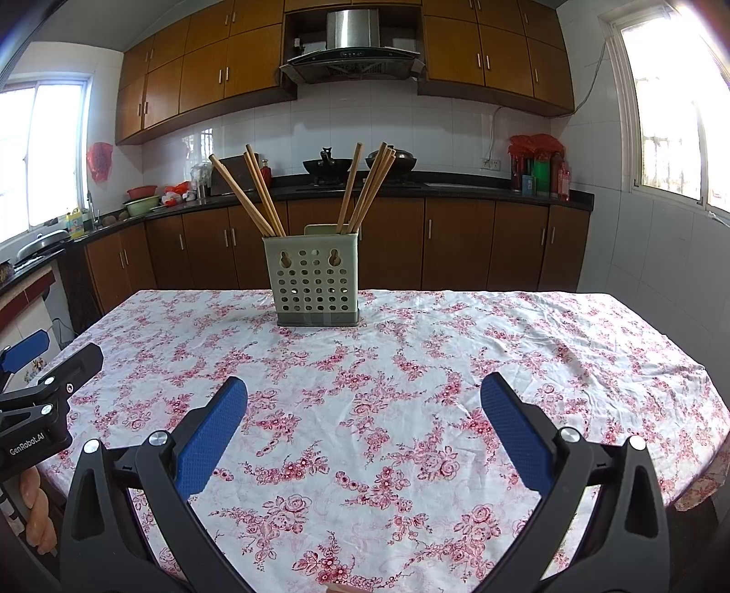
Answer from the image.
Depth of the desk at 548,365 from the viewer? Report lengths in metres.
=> 0.31 meters.
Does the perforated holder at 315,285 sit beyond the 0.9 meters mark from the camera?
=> No.
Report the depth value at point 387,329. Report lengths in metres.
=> 0.42 meters.
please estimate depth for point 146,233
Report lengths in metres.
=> 1.55 meters.
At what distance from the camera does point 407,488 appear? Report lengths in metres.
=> 0.19 meters.
